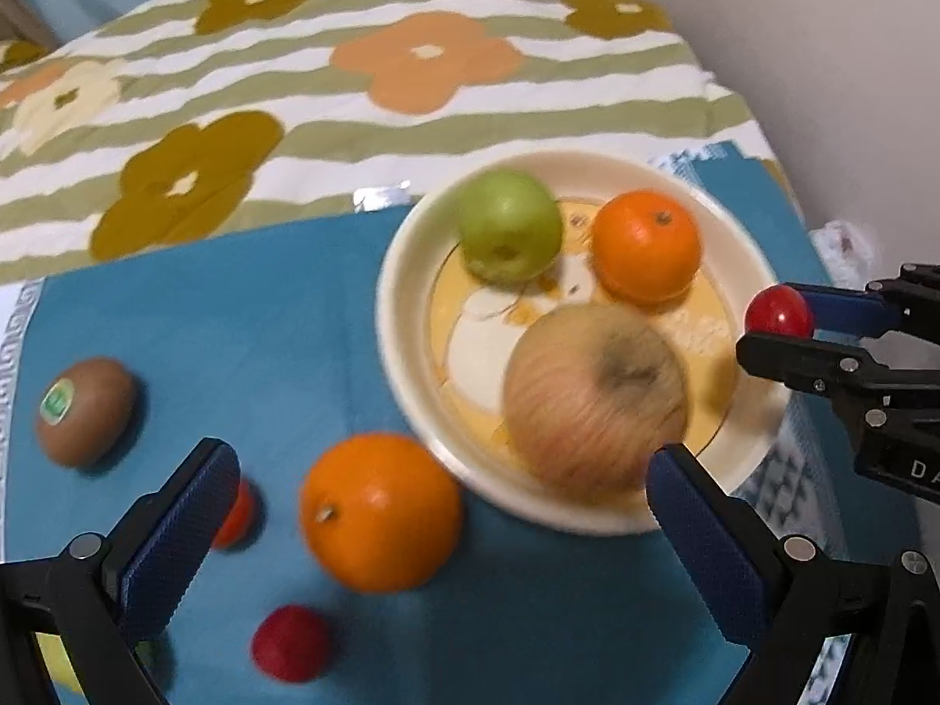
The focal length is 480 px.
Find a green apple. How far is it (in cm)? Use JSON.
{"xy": [509, 227], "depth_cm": 20.8}
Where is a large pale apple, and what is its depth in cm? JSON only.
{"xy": [597, 397], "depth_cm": 14.4}
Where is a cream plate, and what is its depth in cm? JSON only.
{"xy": [406, 266], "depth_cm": 21.9}
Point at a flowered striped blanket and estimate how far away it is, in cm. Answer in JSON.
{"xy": [324, 62], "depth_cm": 66.0}
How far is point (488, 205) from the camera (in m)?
0.210
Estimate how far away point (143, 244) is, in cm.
49.8
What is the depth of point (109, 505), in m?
0.184
